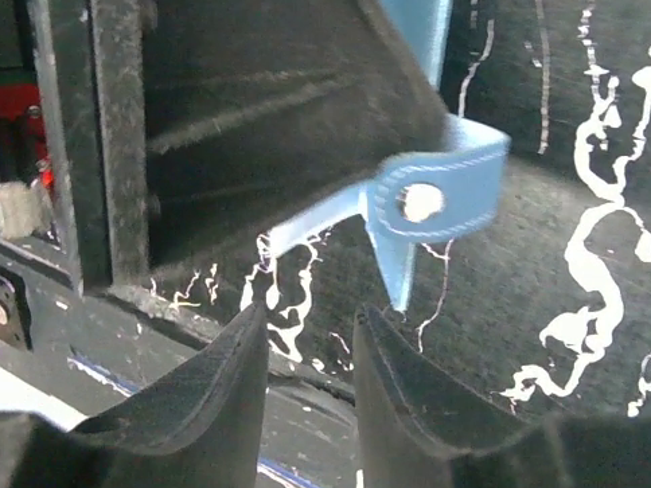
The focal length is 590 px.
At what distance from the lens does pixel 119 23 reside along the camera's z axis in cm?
6.4

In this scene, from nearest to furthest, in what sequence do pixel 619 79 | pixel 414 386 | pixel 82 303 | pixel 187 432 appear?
pixel 187 432, pixel 414 386, pixel 619 79, pixel 82 303

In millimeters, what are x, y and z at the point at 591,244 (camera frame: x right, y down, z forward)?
(95, 0, 209)

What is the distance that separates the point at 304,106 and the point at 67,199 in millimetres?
44

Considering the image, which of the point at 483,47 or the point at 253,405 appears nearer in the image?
the point at 253,405

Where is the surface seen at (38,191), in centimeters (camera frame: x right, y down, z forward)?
(-4.0, -0.7, 8.1)

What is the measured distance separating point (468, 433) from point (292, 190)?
5.6cm

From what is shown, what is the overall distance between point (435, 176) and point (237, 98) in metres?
0.049

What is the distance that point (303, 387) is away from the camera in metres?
0.323

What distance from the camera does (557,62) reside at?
188mm

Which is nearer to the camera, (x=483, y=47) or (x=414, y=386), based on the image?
(x=414, y=386)

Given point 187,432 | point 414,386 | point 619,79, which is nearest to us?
point 187,432

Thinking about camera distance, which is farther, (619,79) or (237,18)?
(619,79)

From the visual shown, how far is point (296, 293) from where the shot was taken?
289 mm

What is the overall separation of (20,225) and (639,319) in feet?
0.678

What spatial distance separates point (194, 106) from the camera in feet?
0.282

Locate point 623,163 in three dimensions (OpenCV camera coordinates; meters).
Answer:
(0.098, -0.027, 0.192)

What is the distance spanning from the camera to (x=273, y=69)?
0.095 metres

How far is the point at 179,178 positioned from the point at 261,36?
26 mm

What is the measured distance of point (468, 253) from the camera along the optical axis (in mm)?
234

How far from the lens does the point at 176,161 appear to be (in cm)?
9.3

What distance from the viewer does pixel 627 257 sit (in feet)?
0.671
